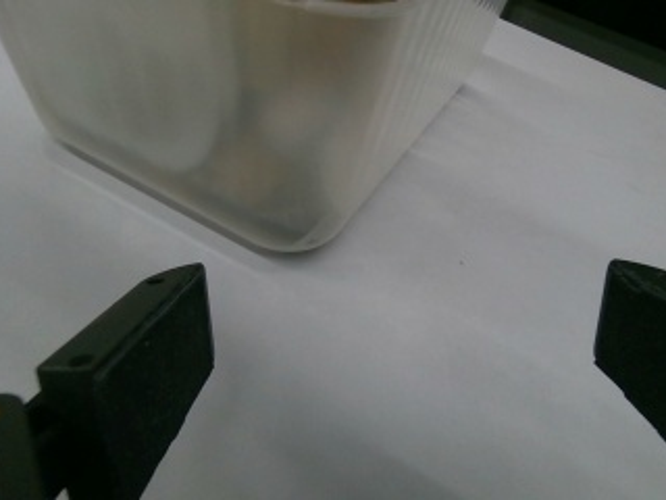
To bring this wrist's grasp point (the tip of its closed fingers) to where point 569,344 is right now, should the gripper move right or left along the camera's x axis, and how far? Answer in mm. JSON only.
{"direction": "right", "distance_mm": 71}

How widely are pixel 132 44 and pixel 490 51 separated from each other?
0.291m

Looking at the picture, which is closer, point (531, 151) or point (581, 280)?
point (581, 280)

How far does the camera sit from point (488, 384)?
14.5 cm

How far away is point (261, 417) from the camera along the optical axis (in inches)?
4.98

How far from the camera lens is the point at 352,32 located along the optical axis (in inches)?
3.84

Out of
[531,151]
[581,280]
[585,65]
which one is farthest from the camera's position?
[585,65]

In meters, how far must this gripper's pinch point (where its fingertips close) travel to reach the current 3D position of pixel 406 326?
0.049

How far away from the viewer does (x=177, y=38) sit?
0.114 meters

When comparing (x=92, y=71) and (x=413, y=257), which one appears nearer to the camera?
(x=92, y=71)

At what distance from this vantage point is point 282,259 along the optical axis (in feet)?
0.544

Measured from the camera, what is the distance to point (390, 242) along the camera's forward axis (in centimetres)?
18.1

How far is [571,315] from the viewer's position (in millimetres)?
172

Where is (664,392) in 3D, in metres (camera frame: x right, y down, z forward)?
(0.056, 0.024, 0.072)

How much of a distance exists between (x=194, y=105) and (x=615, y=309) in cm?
11.5

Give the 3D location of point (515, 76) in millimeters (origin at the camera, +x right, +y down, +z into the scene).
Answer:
(131, -125, 315)

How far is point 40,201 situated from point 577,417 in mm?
197

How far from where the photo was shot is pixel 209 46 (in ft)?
0.364

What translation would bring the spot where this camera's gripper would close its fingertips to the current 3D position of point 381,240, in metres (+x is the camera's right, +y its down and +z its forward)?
(0.003, -0.010, 0.070)

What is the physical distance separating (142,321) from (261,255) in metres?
0.094

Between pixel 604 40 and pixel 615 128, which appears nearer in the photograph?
pixel 615 128

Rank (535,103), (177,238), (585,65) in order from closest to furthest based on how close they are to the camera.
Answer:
(177,238)
(535,103)
(585,65)

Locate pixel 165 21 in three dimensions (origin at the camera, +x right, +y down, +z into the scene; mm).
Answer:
(-41, -56, 113)

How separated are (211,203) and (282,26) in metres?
0.074

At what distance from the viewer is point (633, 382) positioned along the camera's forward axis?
80 mm

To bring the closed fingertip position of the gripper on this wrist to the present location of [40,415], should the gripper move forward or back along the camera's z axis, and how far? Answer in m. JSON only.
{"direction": "back", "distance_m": 0.050}

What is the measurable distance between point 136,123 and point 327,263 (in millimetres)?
78
